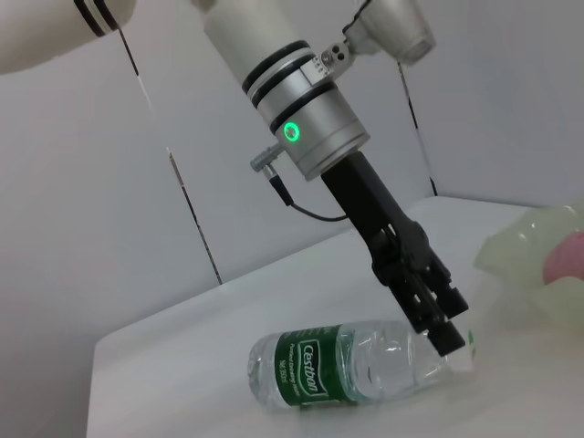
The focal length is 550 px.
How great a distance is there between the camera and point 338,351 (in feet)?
1.383

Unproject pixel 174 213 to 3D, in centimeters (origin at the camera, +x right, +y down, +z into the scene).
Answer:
(-19.1, -1.1, 85.6)

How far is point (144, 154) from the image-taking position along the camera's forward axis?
2.712 ft

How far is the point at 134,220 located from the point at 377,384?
0.537 m

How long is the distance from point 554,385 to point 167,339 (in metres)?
0.493

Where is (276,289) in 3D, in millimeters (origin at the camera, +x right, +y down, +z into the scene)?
(-31, 98, 778)

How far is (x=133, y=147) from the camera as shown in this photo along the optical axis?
820 mm

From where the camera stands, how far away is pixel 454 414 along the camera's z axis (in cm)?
39.0

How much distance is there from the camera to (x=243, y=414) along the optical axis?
0.487 meters

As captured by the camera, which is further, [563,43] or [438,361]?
[563,43]

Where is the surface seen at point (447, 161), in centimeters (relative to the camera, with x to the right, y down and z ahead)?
(23.7, -9.3, 88.2)

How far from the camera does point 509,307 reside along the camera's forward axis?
0.511 m

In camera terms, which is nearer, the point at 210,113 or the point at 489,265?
the point at 489,265

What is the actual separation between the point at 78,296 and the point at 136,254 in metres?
0.102

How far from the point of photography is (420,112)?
0.899 metres

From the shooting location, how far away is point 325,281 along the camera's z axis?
2.440 ft

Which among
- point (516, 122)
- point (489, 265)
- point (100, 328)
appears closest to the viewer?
point (489, 265)

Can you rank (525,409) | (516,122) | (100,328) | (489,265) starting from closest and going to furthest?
(525,409) < (489,265) < (516,122) < (100,328)

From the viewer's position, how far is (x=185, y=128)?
2.735 ft

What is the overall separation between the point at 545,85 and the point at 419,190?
34.8 centimetres

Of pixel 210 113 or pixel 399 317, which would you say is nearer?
pixel 399 317

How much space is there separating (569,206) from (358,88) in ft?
1.431

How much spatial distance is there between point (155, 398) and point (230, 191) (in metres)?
0.377
